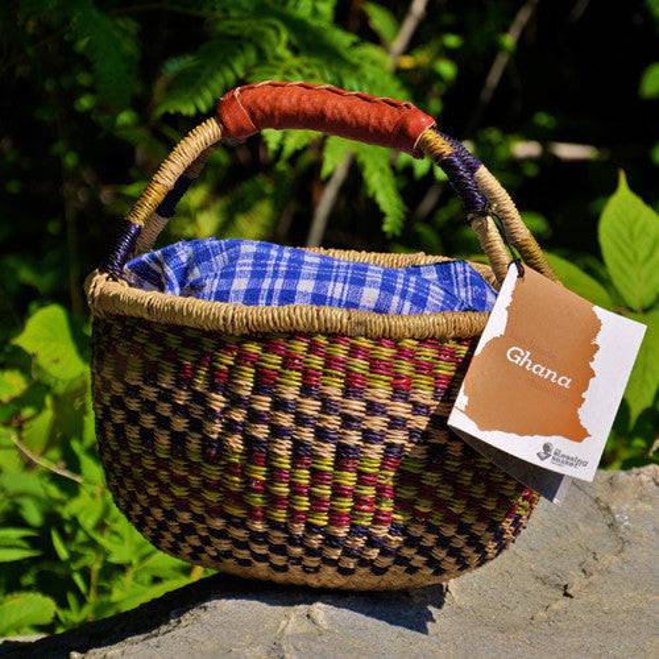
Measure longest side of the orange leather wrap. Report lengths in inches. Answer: roughly 4.8 inches
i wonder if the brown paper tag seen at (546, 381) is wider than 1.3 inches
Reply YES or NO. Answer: YES
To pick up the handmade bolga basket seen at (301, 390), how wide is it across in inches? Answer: roughly 10.1 inches
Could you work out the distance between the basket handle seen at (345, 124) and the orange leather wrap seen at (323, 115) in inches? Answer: roughly 0.5 inches
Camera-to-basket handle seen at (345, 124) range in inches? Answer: roughly 36.5 inches
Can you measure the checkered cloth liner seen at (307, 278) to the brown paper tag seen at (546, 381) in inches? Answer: roughly 5.8 inches
